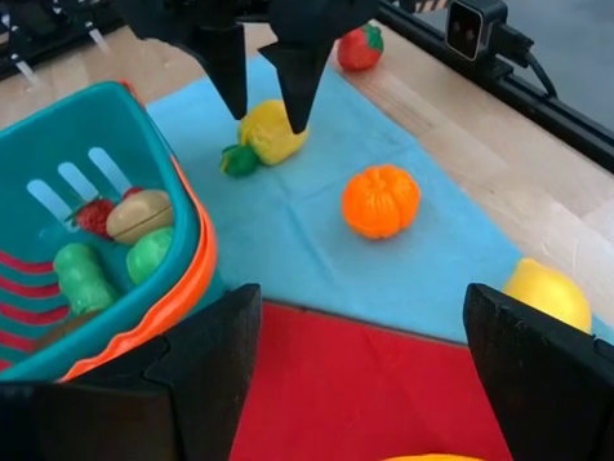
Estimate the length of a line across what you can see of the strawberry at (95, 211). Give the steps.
Actual size: about 3.0 cm
Endpoints: (88, 231), (101, 198)
Size in the image = sqrt((101 - 88)^2 + (231 - 198)^2) = 35 px
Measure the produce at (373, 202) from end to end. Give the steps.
Actual size: about 5.0 cm
Endpoints: (342, 202), (418, 202)
Size in the image = 418 - 342 = 76 px
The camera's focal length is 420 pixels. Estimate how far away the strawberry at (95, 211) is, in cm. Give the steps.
Depth = focal length * actual size / size in the image = 420 * 3.0 / 35 = 36.0 cm
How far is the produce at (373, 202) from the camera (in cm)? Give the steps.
Depth = focal length * actual size / size in the image = 420 * 5.0 / 76 = 27.6 cm
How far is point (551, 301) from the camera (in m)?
0.207
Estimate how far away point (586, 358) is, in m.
0.066
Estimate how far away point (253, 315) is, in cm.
9.5
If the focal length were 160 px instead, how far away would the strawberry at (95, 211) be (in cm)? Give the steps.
Depth = focal length * actual size / size in the image = 160 * 3.0 / 35 = 13.7 cm
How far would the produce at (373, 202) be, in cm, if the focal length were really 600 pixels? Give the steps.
Depth = focal length * actual size / size in the image = 600 * 5.0 / 76 = 39.5 cm
